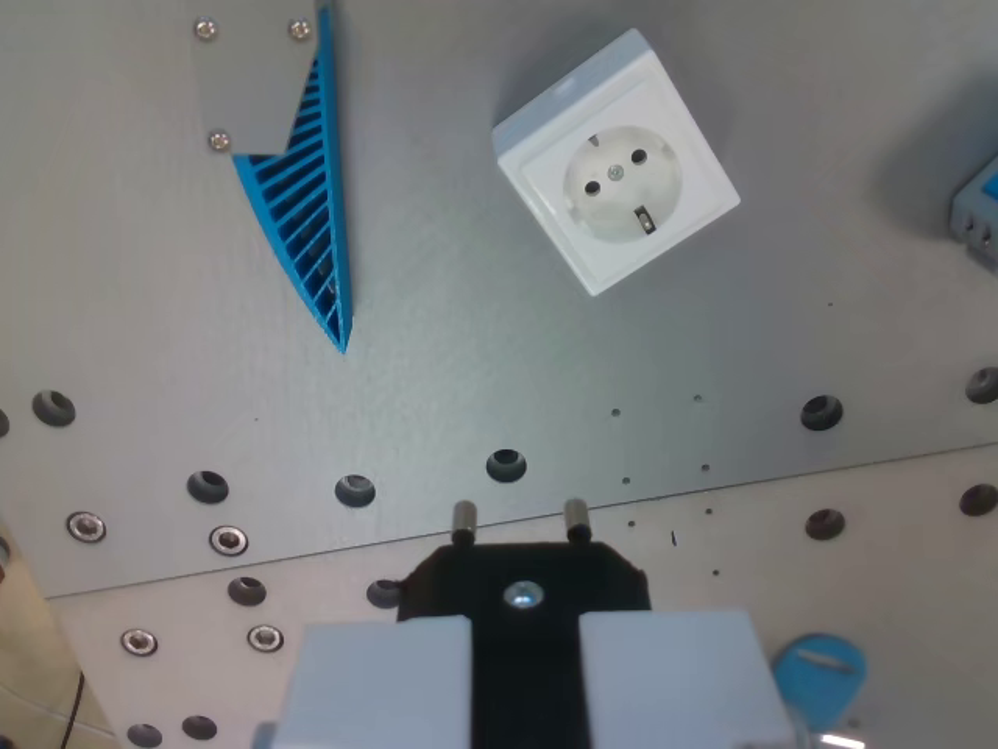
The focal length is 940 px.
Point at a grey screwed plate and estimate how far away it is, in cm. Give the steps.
Pixel: (247, 70)
Edge pixels: (195, 77), (306, 77)
Size in pixels = 306 - 195 = 111 px
True size ≈ 3.5 cm
Depth = focal length * true size / size in pixels = 940 * 3.5 / 111 = 29.6 cm
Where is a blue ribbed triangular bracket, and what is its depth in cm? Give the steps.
Pixel: (309, 188)
Edge pixels: (242, 181), (340, 175)
Size in pixels = sqrt((340 - 242)^2 + (181 - 175)^2) = 98 px
True size ≈ 3.4 cm
Depth = focal length * true size / size in pixels = 940 * 3.4 / 98 = 32.6 cm
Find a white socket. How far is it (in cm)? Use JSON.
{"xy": [616, 161], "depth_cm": 32.9}
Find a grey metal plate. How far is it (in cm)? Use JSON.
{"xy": [468, 359], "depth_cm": 39.9}
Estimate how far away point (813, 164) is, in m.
0.365
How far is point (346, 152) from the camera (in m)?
0.358
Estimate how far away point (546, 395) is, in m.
0.407
